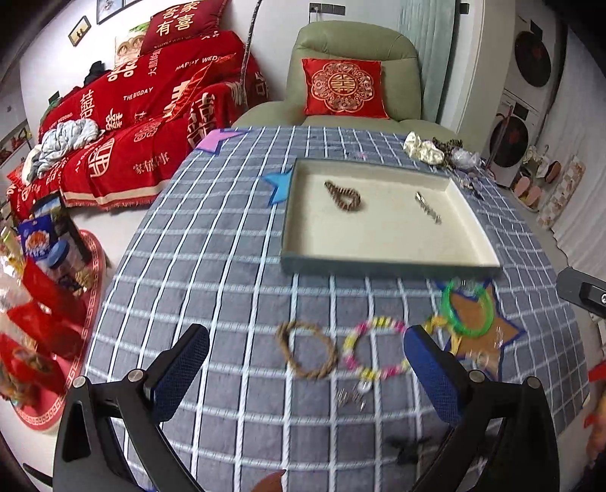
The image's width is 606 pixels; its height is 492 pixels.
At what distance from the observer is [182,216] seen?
31.3 centimetres

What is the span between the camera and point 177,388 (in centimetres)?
6.9

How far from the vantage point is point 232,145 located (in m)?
0.468

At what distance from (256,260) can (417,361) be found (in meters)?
0.211

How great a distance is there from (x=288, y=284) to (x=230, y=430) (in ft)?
0.518

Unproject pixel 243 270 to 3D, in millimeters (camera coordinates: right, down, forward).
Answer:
(-70, 13, 256)

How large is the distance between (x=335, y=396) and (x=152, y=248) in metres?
0.288

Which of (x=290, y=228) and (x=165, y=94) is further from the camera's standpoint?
(x=165, y=94)

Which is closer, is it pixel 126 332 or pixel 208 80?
pixel 126 332

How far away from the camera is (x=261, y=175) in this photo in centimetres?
38.1

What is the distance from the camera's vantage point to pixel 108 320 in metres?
0.199

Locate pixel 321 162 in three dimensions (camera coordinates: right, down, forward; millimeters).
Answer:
(26, -159, 360)

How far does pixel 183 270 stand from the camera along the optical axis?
25.2cm

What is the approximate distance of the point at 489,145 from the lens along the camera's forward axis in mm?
1148

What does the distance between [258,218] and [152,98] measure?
1.631m

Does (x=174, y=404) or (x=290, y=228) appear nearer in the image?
(x=174, y=404)

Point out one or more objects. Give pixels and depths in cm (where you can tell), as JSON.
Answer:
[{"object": "green bangle", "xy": [467, 309]}, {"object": "pink-yellow bead bracelet", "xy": [374, 347]}, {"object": "green armchair", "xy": [352, 87], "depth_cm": 88.5}, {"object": "brown bead bracelet", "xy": [342, 195]}, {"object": "brown rope bracelet", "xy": [306, 349]}, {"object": "shallow cream tray", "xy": [383, 260]}]

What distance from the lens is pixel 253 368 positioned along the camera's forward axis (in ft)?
0.624
